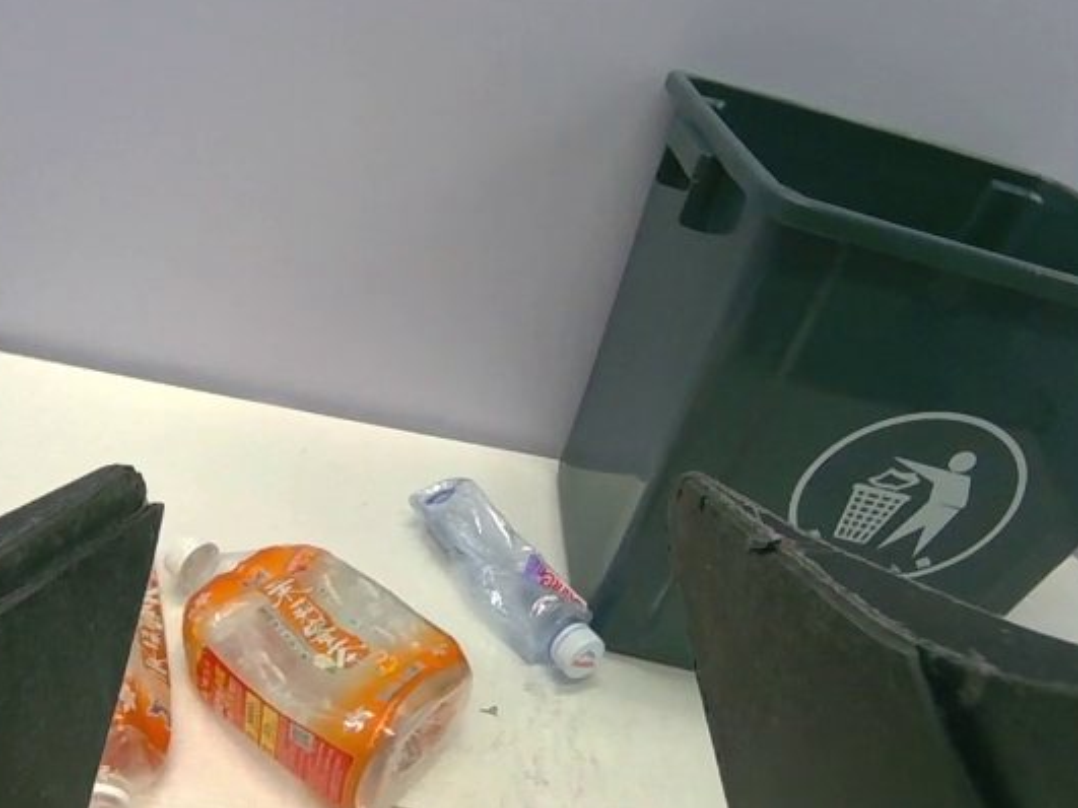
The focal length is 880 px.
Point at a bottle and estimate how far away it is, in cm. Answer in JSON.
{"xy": [539, 614], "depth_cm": 58.3}
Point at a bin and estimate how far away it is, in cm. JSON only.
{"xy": [922, 350], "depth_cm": 44.5}
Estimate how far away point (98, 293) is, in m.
0.702
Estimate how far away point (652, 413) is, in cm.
54.6
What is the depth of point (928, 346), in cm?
44.2
